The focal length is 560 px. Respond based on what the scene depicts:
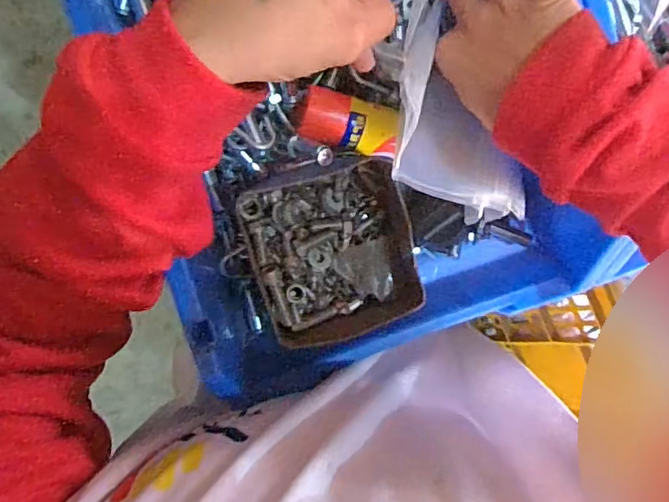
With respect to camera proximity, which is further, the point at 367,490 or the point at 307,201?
the point at 307,201

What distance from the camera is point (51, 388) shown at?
32.5cm

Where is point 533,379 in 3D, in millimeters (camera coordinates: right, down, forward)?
(169, 109, 476)

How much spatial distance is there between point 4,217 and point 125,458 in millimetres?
153

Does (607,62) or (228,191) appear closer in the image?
(607,62)

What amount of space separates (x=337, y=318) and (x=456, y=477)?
157 mm

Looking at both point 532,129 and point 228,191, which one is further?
point 228,191

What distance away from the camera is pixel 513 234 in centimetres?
47.7

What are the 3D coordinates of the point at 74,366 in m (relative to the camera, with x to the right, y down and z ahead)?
(-0.159, 0.070, 0.341)

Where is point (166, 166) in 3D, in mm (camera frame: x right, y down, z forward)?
(-82, -41, 273)

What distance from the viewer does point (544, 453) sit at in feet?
1.192

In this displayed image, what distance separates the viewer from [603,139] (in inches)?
11.69

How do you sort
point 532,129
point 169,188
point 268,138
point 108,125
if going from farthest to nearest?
1. point 268,138
2. point 532,129
3. point 169,188
4. point 108,125

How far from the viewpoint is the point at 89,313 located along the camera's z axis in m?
0.337

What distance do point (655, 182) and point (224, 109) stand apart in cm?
22.6

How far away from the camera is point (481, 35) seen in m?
0.342

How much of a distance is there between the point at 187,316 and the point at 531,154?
224 millimetres

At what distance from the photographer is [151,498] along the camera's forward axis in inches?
10.90

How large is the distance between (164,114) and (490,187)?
227 mm

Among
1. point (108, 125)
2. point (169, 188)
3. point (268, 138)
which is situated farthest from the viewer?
point (268, 138)

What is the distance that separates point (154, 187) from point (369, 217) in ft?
0.641

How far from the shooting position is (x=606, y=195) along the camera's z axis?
307mm

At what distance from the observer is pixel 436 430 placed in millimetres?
368
